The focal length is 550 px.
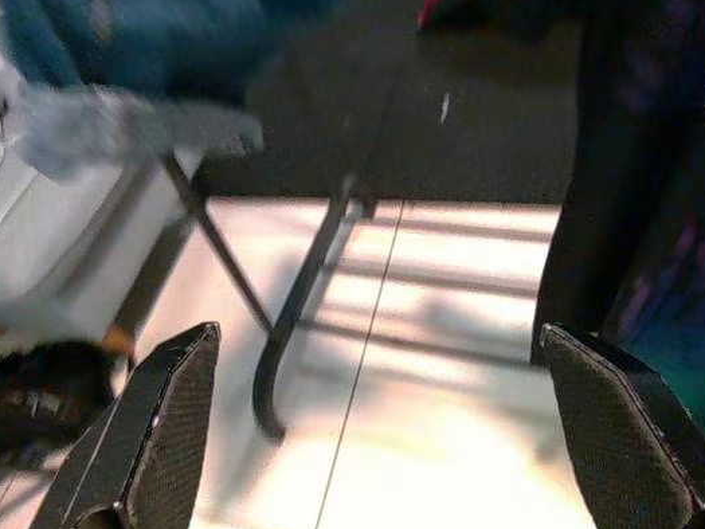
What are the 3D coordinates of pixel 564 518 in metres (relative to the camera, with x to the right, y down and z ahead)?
(0.276, 0.331, 0.708)

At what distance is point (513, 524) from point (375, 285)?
467mm

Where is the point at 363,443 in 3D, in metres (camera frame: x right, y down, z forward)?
(0.016, 0.277, 0.837)

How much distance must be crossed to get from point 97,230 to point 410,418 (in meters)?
0.573

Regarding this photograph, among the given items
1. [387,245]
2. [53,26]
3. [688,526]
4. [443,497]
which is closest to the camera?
[688,526]

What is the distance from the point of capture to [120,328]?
112.7 cm

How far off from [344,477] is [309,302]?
34.2cm

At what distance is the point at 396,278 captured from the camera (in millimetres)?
1025

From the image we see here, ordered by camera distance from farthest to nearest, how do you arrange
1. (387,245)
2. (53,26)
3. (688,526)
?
(387,245) > (53,26) > (688,526)

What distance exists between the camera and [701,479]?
0.229ft

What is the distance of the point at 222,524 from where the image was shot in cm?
81.2

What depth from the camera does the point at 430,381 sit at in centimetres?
87.4

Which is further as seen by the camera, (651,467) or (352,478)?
(352,478)

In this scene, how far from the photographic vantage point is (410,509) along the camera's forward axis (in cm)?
76.2

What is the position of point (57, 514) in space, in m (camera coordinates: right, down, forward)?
(-0.036, 0.031, 0.065)

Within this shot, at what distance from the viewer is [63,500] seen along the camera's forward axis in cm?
6.7

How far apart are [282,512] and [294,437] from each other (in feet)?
0.376

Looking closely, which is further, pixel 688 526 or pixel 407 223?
pixel 407 223

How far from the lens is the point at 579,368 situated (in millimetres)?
100

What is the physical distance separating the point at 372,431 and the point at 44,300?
0.530 meters

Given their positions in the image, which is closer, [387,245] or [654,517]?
[654,517]

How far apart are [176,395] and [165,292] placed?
114.4cm

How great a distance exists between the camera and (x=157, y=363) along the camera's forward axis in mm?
92
